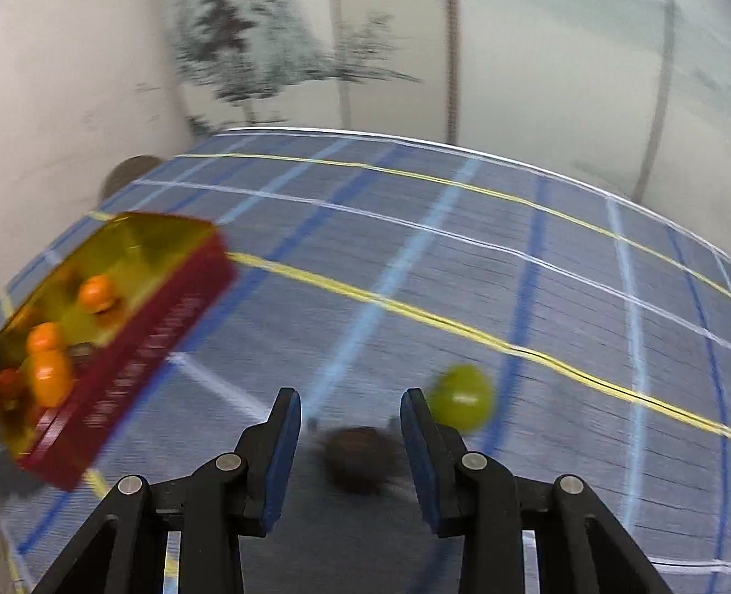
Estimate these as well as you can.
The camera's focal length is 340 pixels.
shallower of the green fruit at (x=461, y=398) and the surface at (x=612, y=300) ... The green fruit at (x=461, y=398).
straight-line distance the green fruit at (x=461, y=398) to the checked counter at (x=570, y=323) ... 129 millimetres.
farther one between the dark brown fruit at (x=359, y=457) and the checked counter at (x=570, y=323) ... The checked counter.
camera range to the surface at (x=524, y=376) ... 189 millimetres.
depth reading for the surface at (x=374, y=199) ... 351 millimetres.
